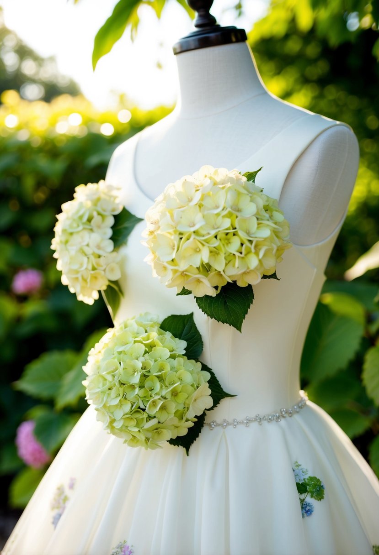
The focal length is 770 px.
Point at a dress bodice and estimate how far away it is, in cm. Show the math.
Location: (271, 307)
Edge pixels: (237, 167), (262, 411)
Apparent size = √((262 − 237)² + (411 − 167)²) = 245 px
Actual size ≈ 32.7 cm
Distance = focal length × actual size ÷ apparent size = 770 × 32.7 ÷ 245 = 102.8 cm
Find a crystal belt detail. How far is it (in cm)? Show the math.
Location: (264, 417)
Edge pixels: (210, 428), (306, 403)
Apparent size = √((306 − 210)² + (428 − 403)²) = 99 px
Actual size ≈ 13.2 cm
Distance = focal length × actual size ÷ apparent size = 770 × 13.2 ÷ 99 = 102.7 cm
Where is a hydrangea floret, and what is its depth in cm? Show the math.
Location: (215, 233)
Edge pixels: (146, 244), (287, 221)
Apparent size = √((287 − 146)² + (244 − 221)²) = 143 px
Actual size ≈ 16.9 cm
Distance = focal length × actual size ÷ apparent size = 770 × 16.9 ÷ 143 = 91.0 cm
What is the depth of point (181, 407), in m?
0.944
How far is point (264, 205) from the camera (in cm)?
92.3
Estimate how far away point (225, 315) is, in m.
0.938
